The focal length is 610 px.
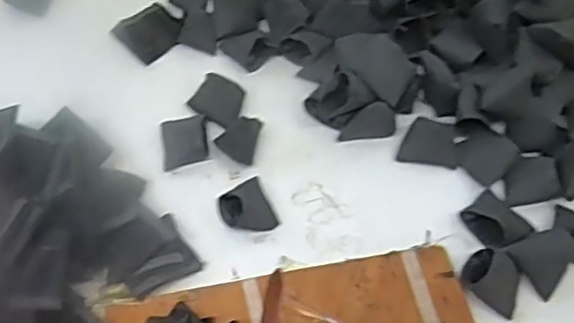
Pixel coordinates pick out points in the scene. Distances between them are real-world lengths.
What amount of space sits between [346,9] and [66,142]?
23.6cm

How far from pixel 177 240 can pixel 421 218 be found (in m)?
0.17

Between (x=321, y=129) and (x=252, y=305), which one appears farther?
(x=321, y=129)

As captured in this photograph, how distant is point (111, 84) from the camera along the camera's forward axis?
0.49 m

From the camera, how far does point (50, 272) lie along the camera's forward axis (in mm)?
354

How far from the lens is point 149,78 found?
0.49 m

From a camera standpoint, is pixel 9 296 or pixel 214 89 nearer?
pixel 9 296

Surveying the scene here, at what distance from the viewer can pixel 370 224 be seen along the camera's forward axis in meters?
0.45

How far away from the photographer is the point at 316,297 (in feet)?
1.33

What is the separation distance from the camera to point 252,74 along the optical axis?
0.51 meters

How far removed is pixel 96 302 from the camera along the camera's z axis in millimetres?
389

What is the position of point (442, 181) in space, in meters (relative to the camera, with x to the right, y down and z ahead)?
(0.110, 0.016, 0.471)

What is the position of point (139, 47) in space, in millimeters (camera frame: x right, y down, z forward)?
(-126, -97, 508)

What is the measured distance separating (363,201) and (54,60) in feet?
0.93

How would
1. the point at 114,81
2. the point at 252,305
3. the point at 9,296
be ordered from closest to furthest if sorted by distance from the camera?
the point at 9,296 → the point at 252,305 → the point at 114,81

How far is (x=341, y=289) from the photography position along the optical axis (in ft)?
1.34

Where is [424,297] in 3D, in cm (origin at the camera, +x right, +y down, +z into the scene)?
(8.6, 8.9, 41.3)

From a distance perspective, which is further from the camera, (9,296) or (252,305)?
(252,305)

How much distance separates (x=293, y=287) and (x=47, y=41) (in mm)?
303

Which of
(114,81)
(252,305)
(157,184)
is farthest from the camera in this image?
(114,81)

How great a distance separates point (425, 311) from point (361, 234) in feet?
0.22

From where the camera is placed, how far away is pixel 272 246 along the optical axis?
0.43 m

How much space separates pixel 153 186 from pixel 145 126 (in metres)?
0.06
